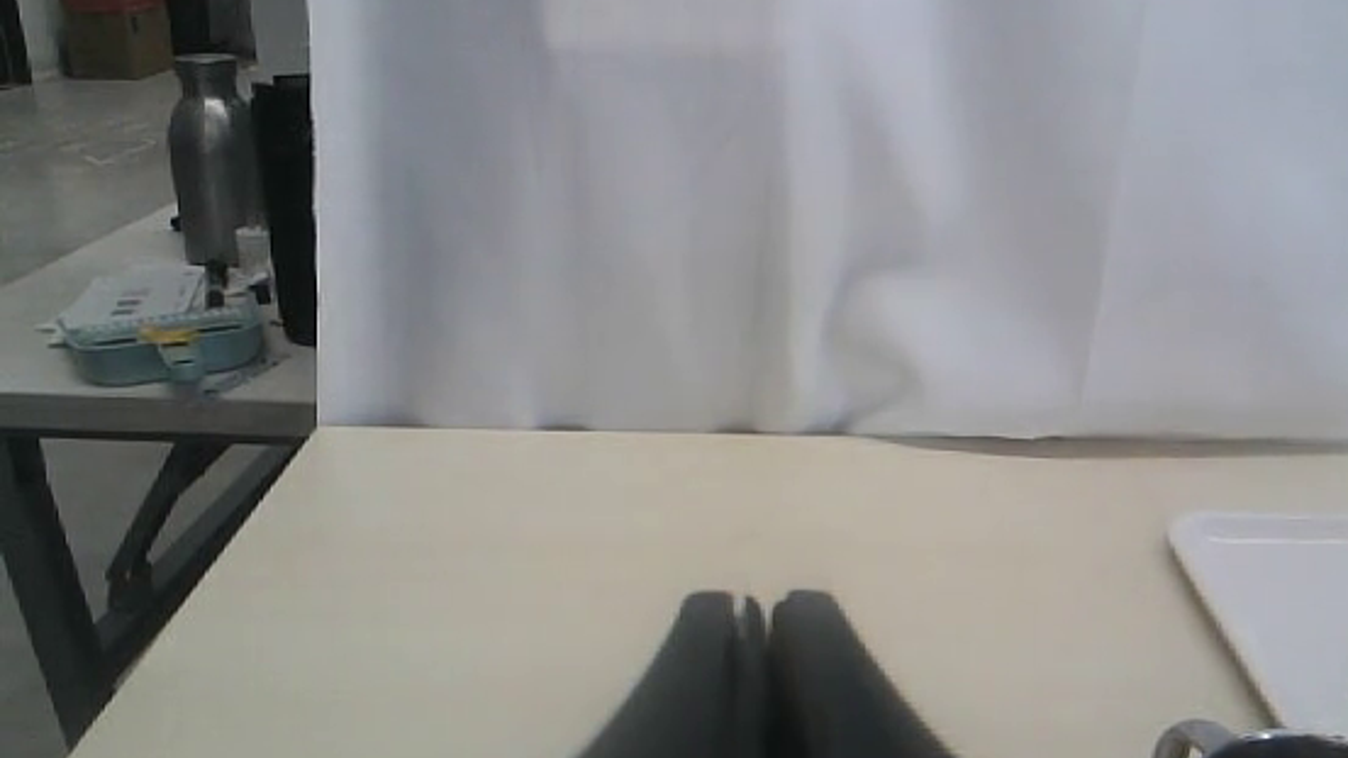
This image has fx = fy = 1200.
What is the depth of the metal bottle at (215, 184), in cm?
103.4
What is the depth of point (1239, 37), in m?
0.62
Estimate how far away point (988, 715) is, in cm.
49.1
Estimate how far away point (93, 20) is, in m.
5.15
